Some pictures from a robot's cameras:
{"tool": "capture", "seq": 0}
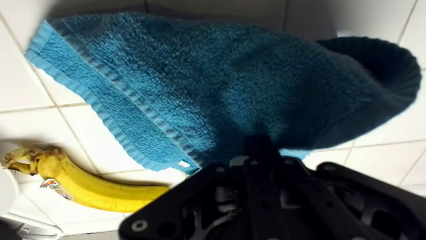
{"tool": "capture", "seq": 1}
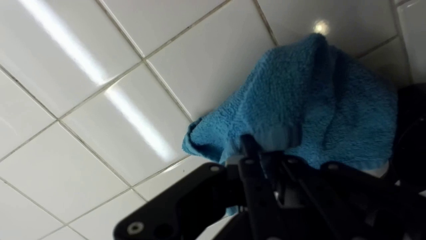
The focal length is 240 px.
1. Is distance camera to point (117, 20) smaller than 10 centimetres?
no
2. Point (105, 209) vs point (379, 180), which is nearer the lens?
point (379, 180)
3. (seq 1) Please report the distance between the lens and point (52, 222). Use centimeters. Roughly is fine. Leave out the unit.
32
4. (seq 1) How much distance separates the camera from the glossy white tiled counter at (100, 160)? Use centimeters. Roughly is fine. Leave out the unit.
28
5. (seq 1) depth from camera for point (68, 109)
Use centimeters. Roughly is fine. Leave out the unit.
25
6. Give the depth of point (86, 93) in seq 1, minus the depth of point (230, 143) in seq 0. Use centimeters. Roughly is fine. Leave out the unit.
7
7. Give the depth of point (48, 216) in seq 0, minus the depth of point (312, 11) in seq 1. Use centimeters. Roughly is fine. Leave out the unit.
16
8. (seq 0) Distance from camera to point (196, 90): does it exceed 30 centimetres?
no
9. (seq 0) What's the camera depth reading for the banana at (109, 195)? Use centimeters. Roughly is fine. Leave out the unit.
31
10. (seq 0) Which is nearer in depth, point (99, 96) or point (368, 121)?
point (368, 121)
